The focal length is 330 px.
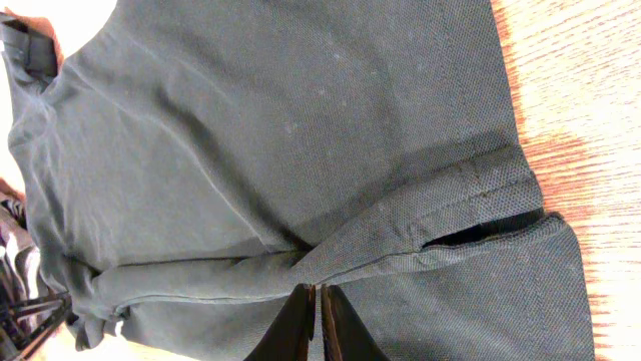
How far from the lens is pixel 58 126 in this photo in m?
0.35

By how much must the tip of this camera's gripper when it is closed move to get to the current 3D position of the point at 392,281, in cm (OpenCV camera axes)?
(3.6, 1.4, 6.2)

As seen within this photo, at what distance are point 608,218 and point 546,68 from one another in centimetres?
5.5

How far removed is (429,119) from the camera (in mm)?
133

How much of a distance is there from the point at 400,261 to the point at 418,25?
99 millimetres

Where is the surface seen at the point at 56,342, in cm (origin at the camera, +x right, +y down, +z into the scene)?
(-41.4, 25.8, 51.1)

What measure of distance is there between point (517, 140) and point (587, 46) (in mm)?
34

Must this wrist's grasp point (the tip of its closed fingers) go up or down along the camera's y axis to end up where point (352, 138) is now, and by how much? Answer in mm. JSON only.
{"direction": "up", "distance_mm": 54}

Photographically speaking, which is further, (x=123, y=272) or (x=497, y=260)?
(x=123, y=272)

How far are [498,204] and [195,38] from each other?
18.6 centimetres

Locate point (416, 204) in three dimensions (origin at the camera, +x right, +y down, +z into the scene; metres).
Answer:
(0.042, 0.010, 0.137)

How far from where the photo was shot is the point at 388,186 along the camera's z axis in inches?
5.95

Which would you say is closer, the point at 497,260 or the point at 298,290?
the point at 298,290

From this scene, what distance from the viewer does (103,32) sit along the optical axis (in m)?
0.24

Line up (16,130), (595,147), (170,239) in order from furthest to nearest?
1. (16,130)
2. (170,239)
3. (595,147)

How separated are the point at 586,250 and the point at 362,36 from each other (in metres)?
0.12

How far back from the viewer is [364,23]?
0.455ft

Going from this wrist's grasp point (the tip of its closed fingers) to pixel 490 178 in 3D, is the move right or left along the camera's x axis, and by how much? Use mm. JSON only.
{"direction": "right", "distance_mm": 65}

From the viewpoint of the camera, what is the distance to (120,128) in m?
0.28

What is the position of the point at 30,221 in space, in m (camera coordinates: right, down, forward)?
(-0.402, 0.058, 0.450)

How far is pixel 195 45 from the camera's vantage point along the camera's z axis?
19.6 cm

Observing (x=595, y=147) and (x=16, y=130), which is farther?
(x=16, y=130)

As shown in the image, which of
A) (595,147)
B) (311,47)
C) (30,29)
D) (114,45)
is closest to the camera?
(595,147)

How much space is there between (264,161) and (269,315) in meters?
0.10

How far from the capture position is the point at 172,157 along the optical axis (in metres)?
0.25

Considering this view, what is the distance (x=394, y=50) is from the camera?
0.13 meters

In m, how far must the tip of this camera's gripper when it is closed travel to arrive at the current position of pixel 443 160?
0.08
